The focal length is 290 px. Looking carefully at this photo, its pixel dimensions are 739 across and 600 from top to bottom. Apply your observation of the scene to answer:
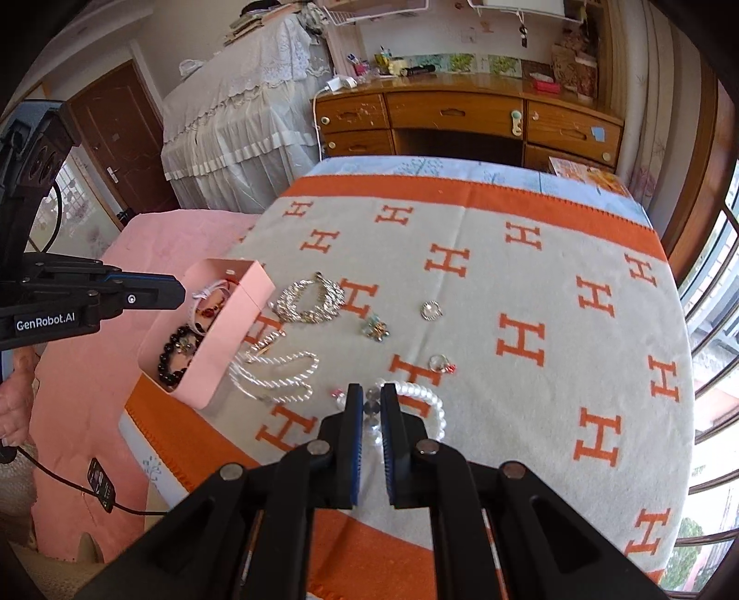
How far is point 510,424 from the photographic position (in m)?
0.189

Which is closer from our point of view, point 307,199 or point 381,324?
point 381,324

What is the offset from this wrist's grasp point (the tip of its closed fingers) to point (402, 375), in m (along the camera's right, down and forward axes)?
(0.025, 0.012, 0.106)

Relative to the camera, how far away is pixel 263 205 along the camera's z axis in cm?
145.9

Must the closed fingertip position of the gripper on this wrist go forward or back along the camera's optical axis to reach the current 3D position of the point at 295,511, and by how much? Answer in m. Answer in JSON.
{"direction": "back", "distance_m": 0.078}

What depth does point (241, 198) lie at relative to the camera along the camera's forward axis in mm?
1422

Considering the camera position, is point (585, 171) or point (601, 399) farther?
point (585, 171)

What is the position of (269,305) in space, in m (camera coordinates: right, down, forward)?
(-0.116, -0.015, 0.313)

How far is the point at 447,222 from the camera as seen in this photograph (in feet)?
1.106

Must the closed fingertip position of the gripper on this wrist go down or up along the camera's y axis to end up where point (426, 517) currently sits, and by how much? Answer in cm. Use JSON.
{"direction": "down", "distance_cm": 10.6}

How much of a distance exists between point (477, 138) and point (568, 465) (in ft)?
3.297

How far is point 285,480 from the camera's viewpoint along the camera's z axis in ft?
0.204

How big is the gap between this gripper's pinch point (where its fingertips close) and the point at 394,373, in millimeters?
110

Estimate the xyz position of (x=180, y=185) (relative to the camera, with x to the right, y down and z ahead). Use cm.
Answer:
(-146.3, -102.8, 164.1)

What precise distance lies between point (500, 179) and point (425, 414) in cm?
38.3

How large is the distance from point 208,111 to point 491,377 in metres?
1.823

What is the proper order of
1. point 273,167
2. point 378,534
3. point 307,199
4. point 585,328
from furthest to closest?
point 273,167, point 307,199, point 585,328, point 378,534

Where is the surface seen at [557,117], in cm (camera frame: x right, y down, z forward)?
(57.5, -61.7, 55.7)

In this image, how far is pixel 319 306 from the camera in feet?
0.979

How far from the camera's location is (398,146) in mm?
962

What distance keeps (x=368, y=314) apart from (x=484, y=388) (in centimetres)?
13.1

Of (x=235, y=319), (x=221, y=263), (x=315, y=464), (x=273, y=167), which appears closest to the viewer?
(x=315, y=464)

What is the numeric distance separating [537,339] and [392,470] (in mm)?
209

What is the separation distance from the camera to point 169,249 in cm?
78.8

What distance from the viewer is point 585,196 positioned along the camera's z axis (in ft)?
1.057

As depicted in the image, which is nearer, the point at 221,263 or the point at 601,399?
the point at 601,399
